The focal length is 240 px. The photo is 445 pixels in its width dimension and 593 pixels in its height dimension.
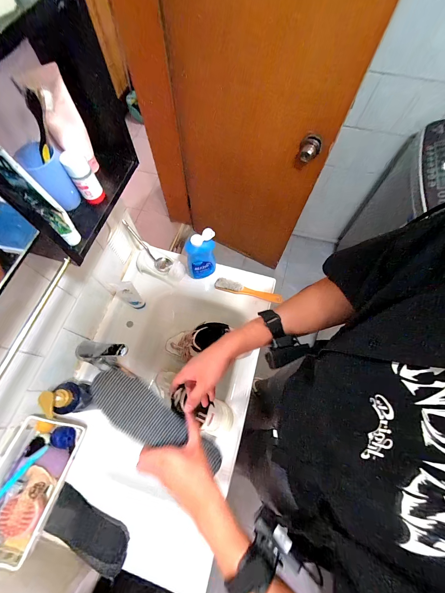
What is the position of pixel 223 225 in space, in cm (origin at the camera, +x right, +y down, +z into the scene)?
(-0.1, -47.0, 164.5)

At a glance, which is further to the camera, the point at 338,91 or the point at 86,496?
the point at 338,91

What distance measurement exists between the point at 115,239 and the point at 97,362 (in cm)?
34.4

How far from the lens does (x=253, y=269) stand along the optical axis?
1.866 m

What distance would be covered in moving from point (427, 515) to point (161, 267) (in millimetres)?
738

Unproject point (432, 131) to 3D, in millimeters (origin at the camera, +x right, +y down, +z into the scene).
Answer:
(856, -671, 1050)

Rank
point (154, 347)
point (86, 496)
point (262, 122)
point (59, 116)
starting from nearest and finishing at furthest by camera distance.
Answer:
point (59, 116)
point (86, 496)
point (262, 122)
point (154, 347)

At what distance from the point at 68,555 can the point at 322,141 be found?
140.2 centimetres

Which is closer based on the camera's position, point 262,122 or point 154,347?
point 262,122

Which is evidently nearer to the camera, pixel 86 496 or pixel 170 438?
pixel 170 438

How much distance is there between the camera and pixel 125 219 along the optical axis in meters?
0.698

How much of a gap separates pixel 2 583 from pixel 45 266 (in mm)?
572

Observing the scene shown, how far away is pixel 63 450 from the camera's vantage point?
0.516 metres

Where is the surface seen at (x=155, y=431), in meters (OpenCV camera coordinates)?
(-0.122, 0.245, 0.425)

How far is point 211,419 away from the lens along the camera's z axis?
591mm

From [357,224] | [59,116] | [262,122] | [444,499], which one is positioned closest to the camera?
[444,499]

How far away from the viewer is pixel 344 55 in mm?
524

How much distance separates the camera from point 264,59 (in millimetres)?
415

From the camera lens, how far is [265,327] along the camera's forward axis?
409 millimetres

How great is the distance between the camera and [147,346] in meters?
0.966

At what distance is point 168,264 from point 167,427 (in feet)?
1.666

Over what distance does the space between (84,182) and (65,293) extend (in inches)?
10.88

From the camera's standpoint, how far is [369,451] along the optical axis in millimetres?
262
